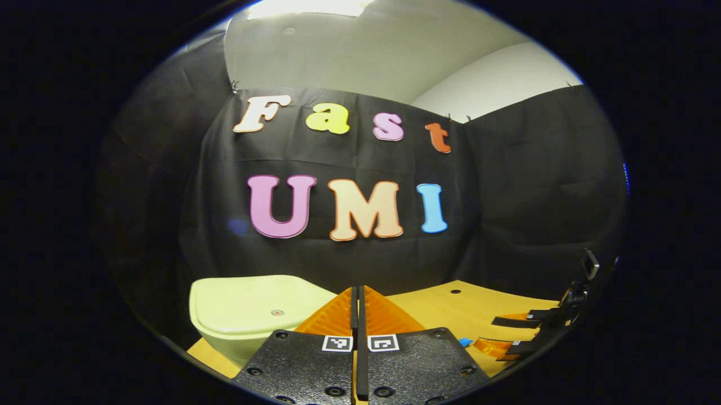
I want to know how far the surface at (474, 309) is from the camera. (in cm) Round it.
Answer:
I'd estimate 48 cm.
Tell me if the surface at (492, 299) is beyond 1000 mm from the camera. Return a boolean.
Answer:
false
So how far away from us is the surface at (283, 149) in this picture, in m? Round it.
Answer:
Looks like 0.71 m.
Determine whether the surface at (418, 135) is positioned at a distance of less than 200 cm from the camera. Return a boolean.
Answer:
true
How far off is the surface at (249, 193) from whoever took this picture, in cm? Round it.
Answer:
64 cm from the camera.
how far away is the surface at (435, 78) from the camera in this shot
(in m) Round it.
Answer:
Somewhere near 1.46 m.
